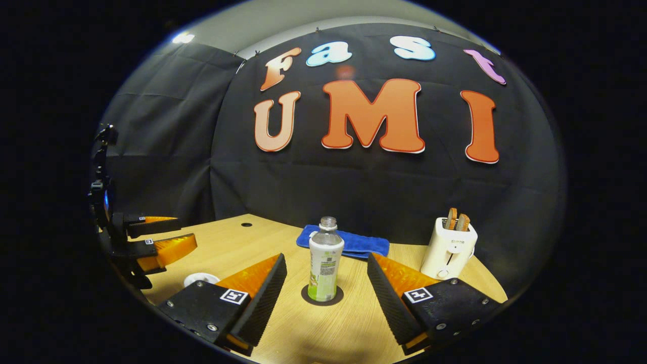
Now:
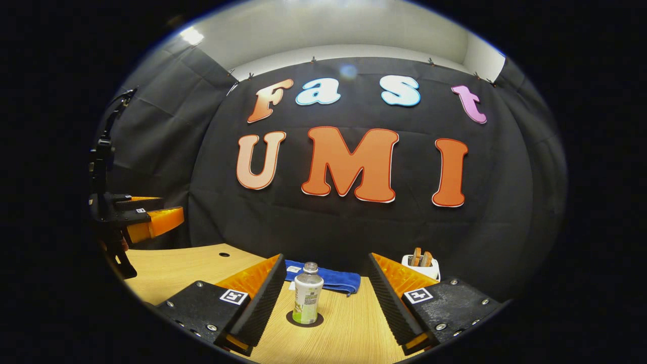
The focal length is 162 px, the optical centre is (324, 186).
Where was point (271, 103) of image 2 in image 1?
[281, 70]
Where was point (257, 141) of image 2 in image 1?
[272, 104]
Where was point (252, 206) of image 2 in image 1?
[273, 169]
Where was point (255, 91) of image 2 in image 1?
[264, 63]
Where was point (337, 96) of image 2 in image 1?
[349, 54]
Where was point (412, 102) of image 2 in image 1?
[428, 57]
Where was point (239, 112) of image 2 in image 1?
[251, 84]
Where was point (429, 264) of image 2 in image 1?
[466, 228]
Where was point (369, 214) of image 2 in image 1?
[398, 168]
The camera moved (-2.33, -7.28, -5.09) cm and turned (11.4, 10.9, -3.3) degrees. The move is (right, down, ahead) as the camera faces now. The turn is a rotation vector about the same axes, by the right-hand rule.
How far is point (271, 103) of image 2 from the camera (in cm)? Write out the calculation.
In image 1: (281, 70)
Lens distortion: too large to triangulate
Depth by eye ≈ 80.3 cm
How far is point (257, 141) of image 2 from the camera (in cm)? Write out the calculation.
In image 1: (272, 104)
Lens distortion: too large to triangulate
Depth by eye ≈ 74.5 cm
